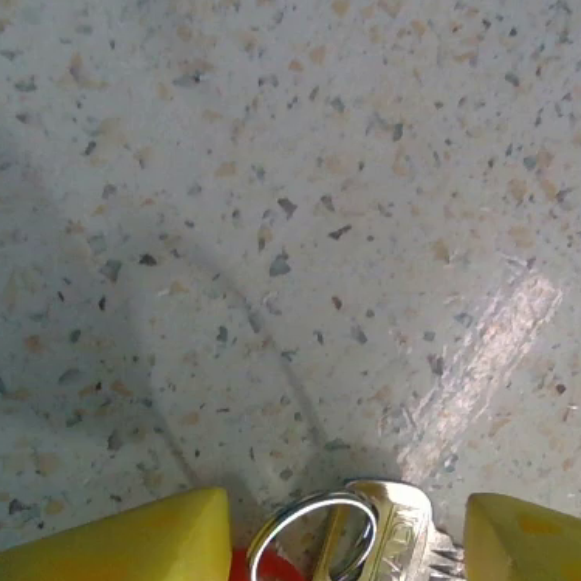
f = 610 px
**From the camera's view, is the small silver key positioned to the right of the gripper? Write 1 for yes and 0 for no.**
1

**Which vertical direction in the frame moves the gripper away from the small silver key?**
up

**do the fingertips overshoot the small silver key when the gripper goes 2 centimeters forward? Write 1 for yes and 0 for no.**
1

